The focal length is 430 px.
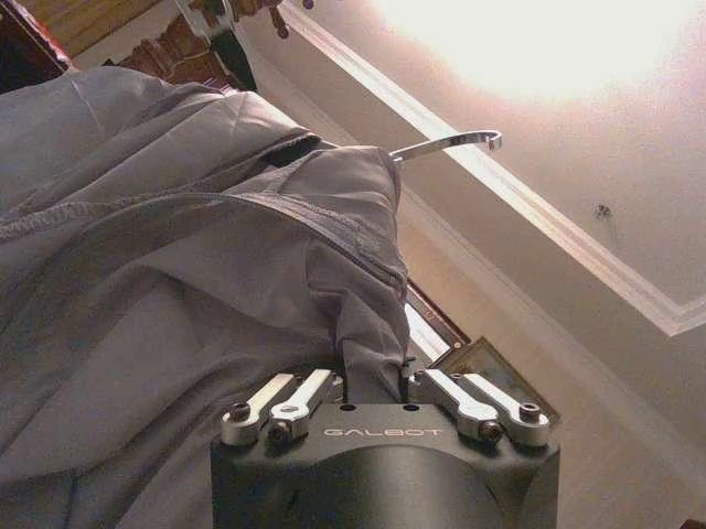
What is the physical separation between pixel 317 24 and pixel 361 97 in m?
0.779

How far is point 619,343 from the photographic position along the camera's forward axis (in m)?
2.972

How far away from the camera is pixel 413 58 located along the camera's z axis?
2939 mm

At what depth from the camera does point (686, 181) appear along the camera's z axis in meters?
1.904

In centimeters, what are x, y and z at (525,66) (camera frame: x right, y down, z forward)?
(91.4, -103.8, 220.5)

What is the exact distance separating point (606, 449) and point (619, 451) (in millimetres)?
90

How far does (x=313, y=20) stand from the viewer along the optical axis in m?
3.699

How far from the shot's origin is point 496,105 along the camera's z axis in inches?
101.04

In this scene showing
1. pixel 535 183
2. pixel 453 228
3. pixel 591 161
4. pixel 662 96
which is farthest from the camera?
pixel 453 228

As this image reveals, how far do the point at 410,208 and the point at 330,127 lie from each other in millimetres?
1307

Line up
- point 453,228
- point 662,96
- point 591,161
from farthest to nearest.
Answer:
point 453,228
point 591,161
point 662,96

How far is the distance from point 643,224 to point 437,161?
152.0cm

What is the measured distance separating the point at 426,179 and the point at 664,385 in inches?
90.42

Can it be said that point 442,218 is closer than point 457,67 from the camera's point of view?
No

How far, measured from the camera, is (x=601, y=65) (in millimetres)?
1871

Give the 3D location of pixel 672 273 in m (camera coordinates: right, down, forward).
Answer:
(1.750, 0.033, 2.306)

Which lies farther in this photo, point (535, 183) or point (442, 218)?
point (442, 218)

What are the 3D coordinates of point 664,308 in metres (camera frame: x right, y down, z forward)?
(1.826, 0.233, 2.467)

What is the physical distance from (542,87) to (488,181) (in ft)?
2.707

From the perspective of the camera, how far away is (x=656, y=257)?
2317mm

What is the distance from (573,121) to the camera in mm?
2184

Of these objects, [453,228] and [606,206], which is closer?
[606,206]

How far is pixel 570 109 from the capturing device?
2145 millimetres
